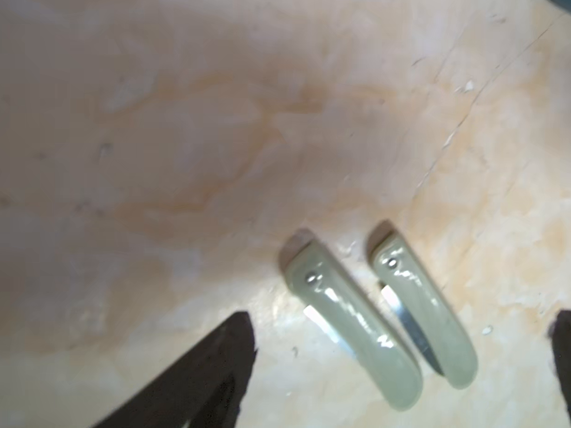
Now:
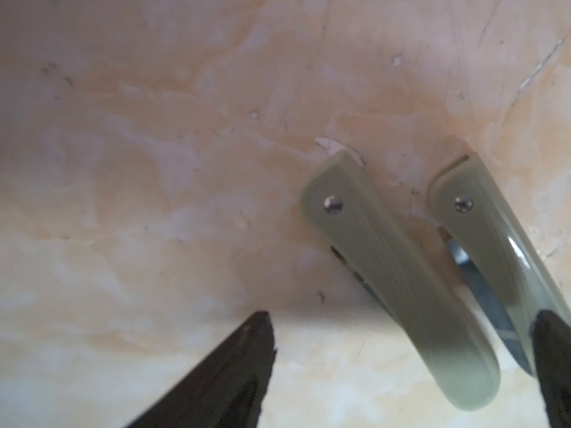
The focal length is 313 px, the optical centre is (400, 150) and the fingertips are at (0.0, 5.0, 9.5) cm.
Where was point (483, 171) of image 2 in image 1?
[401, 240]
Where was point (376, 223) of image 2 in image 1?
[340, 285]
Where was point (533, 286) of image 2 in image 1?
[437, 311]
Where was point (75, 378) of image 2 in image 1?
out of view
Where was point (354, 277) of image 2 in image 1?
[322, 328]
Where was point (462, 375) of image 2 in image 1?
[398, 386]
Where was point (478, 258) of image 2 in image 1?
[403, 297]
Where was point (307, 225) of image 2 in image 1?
[289, 296]
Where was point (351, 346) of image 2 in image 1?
[317, 387]
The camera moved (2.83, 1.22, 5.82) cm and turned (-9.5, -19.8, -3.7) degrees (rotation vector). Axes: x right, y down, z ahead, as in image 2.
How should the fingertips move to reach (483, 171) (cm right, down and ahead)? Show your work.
Match in image 1: (401, 240)
Lens distortion: small
Without the rotation = (401, 240) rotated by (9.5, 19.8, 3.7) degrees = (508, 193)
Shift in x = 508 - 483 = 25 px
Pixels from centre = 508 - 400 = 108 px
Depth = (focal length * move right - pixels from centre * move ahead) / shift = (313 * 2.83 - 108 * 5.82) / 25 = (885.79 - 628.56) / 25 = 257.23 / 25 = 10.3 cm
Right of the camera = (x - centre x) * depth / focal length = (483 - 400) * 10.3 / 313 = 2.7 cm
Down from the camera = (y - centre y) * depth / focal length = (171 - 150) * 10.3 / 313 = 0.7 cm
From the fingertips = (right, down, depth) - fingertips = (2.7, 0.7, 10.3) - (0.0, 5.0, 9.5) = (2.7, -4.3, 0.8) cm
Would closing now pinch that exact spot? no
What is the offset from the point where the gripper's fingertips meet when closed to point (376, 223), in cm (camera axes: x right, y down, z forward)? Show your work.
Match in image 1: (340, 285)
Lens distortion: small
Without the rotation = (340, 285) rotated by (9.5, 19.8, 3.7) degrees = (443, 225)
Shift in x = 443 - 376 = 67 px
Pixels from centre = 443 - 400 = 43 px
Depth = (focal length * move right - pixels from centre * move ahead) / shift = (313 * 2.83 - 43 * 5.82) / 67 = (885.79 - 250.26) / 67 = 635.53 / 67 = 9.5 cm
Right of the camera = (x - centre x) * depth / focal length = (376 - 400) * 9.5 / 313 = -0.7 cm
Down from the camera = (y - centre y) * depth / focal length = (223 - 150) * 9.5 / 313 = 2.2 cm
From the fingertips = (right, down, depth) - fingertips = (-0.7, 2.2, 9.5) - (0.0, 5.0, 9.5) = (-0.7, -2.8, 0.0) cm
Would closing now pinch that exact spot? no
